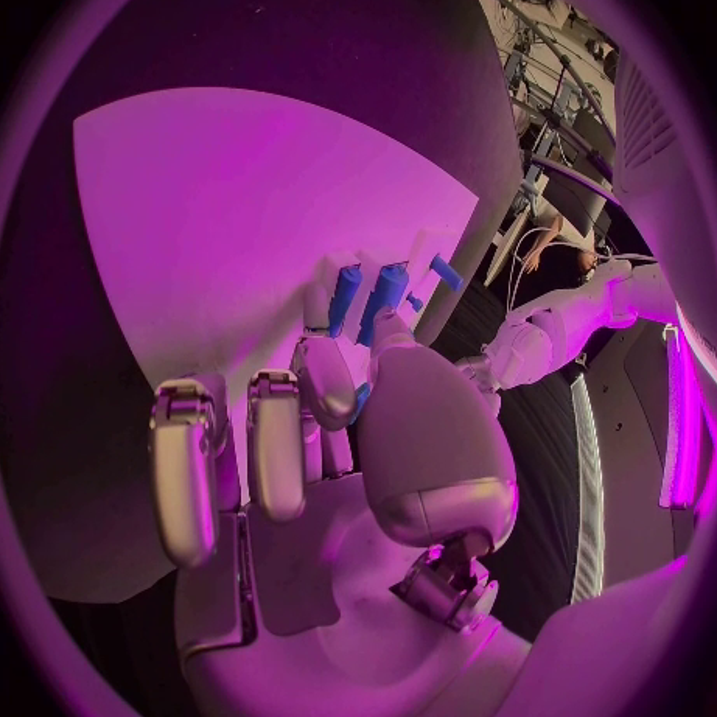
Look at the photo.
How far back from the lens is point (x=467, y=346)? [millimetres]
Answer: I'd say 1358 millimetres.
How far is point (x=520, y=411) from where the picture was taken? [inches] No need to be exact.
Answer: 49 inches or so.
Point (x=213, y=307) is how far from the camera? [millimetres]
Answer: Its depth is about 84 millimetres.
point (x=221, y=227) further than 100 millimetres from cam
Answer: no
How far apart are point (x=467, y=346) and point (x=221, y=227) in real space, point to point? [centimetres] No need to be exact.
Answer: It comes to 153 centimetres.
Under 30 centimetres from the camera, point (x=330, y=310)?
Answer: yes
